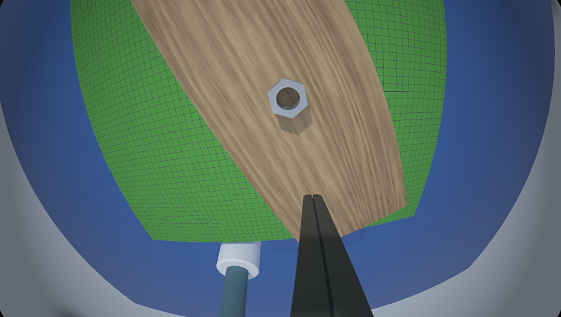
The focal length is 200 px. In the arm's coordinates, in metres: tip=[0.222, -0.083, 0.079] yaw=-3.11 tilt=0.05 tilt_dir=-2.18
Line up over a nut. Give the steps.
Nut: pixel (290, 108)
Where the gripper would land: (293, 122)
Error right in the picture: about -0.005 m
Error up in the picture: about 0.021 m
Picture right, in the arm's axes = (cos(yaw), sin(yaw)) = (cos(-3.11), sin(-3.11)) = (-1.000, -0.032)
Picture up, in the arm's axes = (-sin(yaw), cos(yaw)) = (0.032, -1.000)
Move = error right * picture right + error up * picture up = -0.005 * (-1.000, -0.032) + 0.021 * (0.032, -1.000) = (0.006, -0.021) m
New position = tip + move = (0.222, -0.083) + (0.006, -0.021) = (0.228, -0.104) m
Length of the move = sqrt(0.006^2 + (-0.021)^2) = 0.022 m
Lined up before moving (within 0.02 m)? 0.022 >= 0.02, so no
